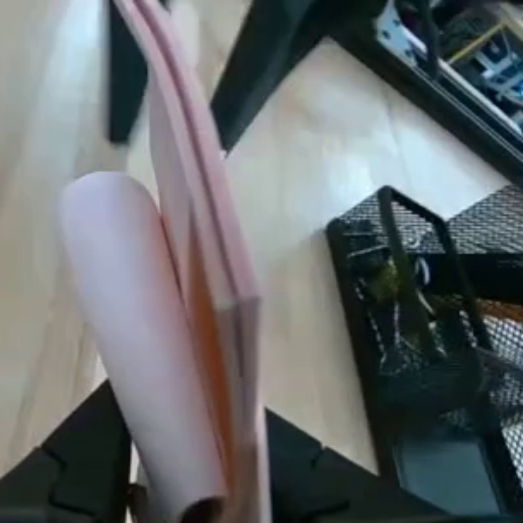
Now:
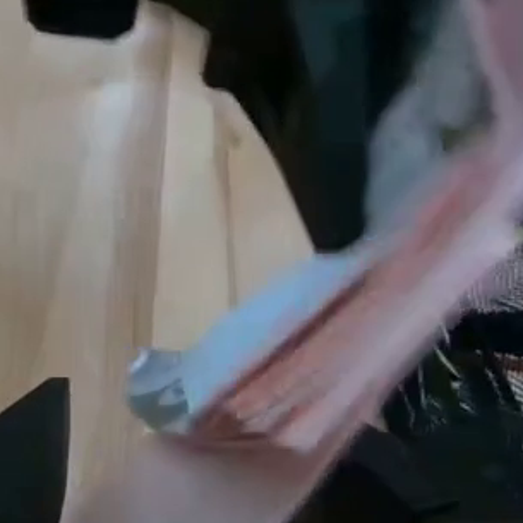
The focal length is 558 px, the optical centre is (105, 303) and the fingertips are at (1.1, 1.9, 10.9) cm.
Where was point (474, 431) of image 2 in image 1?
[450, 371]
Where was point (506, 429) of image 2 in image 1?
[482, 371]
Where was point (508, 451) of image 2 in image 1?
[479, 394]
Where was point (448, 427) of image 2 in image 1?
[420, 368]
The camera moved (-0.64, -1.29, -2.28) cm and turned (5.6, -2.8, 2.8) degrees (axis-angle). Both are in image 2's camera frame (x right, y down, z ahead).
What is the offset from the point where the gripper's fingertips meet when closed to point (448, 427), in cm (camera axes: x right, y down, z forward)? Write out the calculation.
Same point in image 1: (420, 368)
Lens distortion: small, but the parallax is too slight for a reliable depth
Estimated depth ≈ 26.0 cm
Right of the camera ≈ 16.1 cm
Down from the camera ≈ 5.9 cm
Offset = (right, down, depth) - fingertips = (16.1, 5.9, 26.0) - (1.1, 1.9, 10.9) = (15.0, 4.0, 15.1) cm
Between the fingers? no
